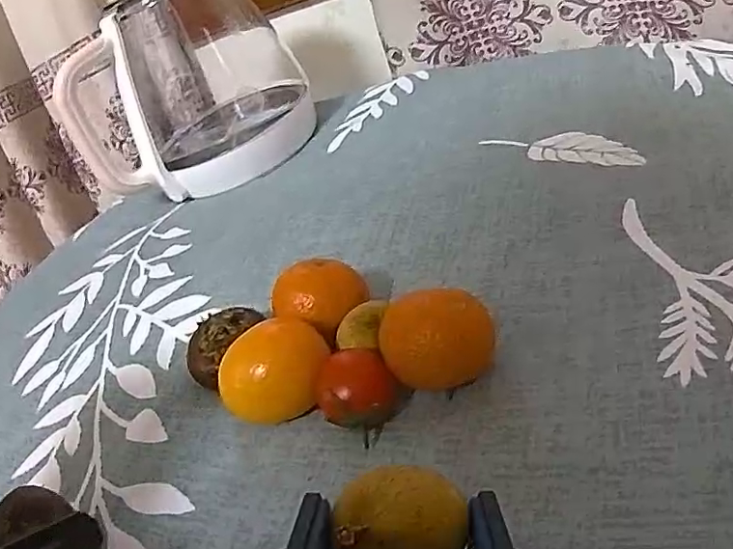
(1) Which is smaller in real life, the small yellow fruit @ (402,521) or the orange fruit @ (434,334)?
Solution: The small yellow fruit.
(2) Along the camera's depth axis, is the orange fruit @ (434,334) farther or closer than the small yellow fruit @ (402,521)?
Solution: Farther.
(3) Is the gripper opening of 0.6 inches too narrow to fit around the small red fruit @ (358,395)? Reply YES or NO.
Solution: YES.
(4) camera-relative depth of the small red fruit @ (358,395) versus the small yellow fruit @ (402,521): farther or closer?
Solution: Farther.
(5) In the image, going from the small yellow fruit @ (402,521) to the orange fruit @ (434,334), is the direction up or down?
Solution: Up.
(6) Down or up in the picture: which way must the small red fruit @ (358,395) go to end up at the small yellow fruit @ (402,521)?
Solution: Down.
